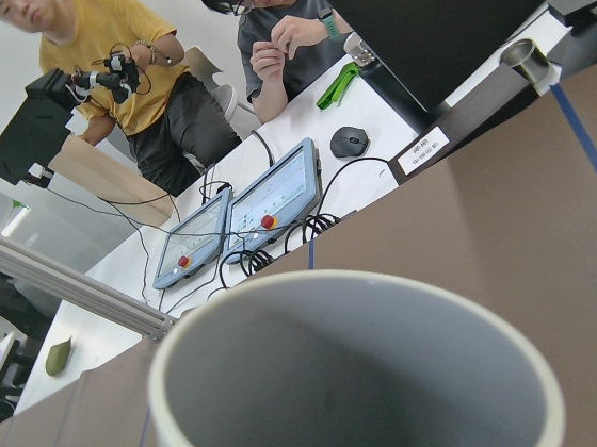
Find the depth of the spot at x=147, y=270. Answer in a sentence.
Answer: Its depth is about 155.2cm.
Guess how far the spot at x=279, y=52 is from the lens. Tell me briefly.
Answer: 121.1cm, roughly.
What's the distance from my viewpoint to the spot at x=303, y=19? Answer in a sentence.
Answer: The spot at x=303, y=19 sits about 115.1cm away.
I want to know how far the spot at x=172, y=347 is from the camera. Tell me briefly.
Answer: About 11.5cm from the camera.
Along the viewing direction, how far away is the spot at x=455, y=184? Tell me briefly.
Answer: Roughly 62.3cm from the viewpoint.
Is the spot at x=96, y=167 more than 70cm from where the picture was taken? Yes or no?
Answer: Yes
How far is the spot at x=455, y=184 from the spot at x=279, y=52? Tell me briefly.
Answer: Just about 73.7cm.
